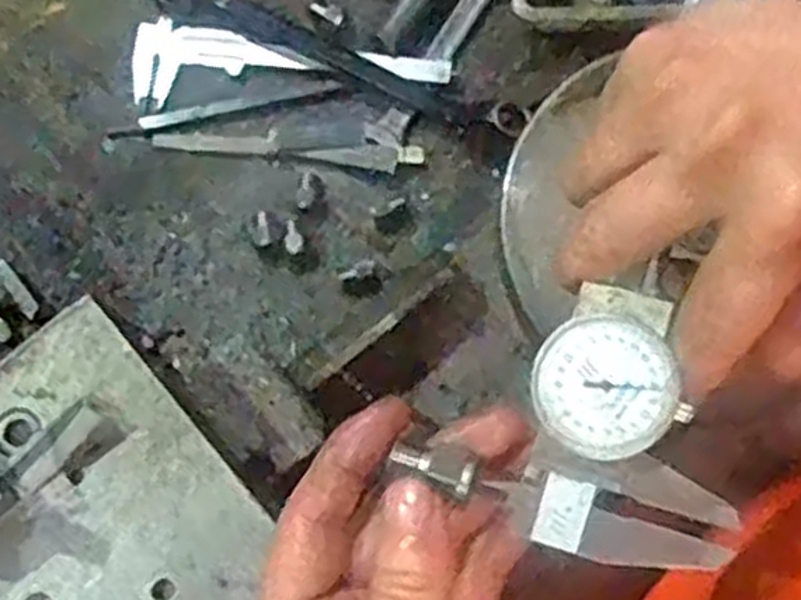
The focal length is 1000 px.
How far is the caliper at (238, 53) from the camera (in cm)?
64.7
